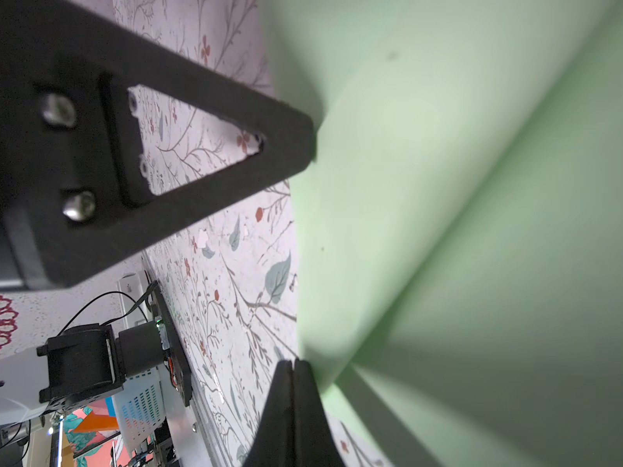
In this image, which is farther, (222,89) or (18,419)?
(18,419)

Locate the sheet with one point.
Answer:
(448, 161)

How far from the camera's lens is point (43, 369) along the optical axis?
273mm

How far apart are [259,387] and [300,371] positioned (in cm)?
8.8

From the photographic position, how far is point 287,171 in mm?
79

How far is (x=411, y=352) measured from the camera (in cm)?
7.0

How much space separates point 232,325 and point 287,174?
0.437 feet

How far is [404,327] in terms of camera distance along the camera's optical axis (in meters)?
0.070

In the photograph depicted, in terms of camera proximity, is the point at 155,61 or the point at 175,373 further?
the point at 175,373

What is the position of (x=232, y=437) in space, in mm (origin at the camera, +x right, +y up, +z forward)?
(-68, -162, 222)

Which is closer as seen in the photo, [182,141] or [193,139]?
[193,139]

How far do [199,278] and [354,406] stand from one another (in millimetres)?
177

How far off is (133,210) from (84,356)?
359mm

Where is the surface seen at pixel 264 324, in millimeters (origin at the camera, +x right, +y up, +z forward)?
(-25, -45, 138)

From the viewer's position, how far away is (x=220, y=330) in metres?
0.200

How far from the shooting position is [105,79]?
68 millimetres

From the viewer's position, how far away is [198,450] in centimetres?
35.8

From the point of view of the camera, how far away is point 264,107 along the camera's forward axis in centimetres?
7.1
